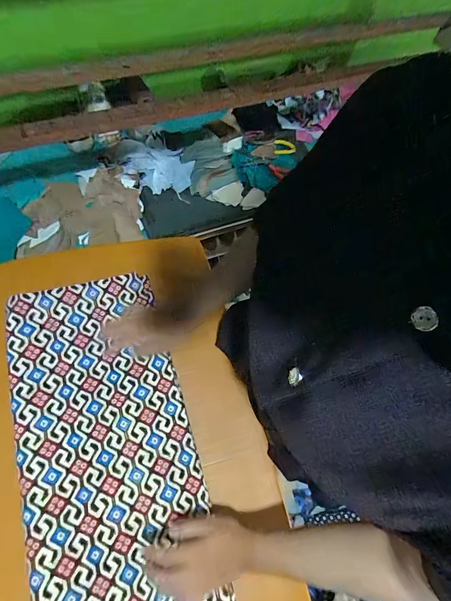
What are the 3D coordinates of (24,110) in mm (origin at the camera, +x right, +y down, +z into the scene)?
(-489, -463, 802)

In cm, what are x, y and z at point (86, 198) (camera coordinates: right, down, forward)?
(-34.4, -25.2, 81.7)

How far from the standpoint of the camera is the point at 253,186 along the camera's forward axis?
88.1cm

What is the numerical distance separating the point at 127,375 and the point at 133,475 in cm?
15.7

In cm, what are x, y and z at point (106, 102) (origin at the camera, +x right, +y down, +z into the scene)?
(-29.9, -49.9, 83.1)

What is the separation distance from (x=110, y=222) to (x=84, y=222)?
0.195 ft

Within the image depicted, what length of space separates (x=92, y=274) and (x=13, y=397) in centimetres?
26.1

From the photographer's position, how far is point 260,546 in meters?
0.421

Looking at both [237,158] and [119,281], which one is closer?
[119,281]

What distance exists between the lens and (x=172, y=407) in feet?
1.829

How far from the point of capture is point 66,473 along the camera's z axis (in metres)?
0.505

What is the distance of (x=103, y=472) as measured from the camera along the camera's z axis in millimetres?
508

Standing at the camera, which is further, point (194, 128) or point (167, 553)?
point (194, 128)

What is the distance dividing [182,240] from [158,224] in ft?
0.459

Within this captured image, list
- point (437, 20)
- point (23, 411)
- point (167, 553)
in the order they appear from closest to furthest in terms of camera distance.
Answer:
point (167, 553) → point (23, 411) → point (437, 20)

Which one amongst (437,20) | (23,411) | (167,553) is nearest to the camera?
(167,553)

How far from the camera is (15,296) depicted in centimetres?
57.3

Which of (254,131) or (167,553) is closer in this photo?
(167,553)

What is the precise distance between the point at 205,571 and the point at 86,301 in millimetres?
449

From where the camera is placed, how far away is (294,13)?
0.789 metres

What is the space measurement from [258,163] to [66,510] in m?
0.847

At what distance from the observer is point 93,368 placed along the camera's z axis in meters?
0.575

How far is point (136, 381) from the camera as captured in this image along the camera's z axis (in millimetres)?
570
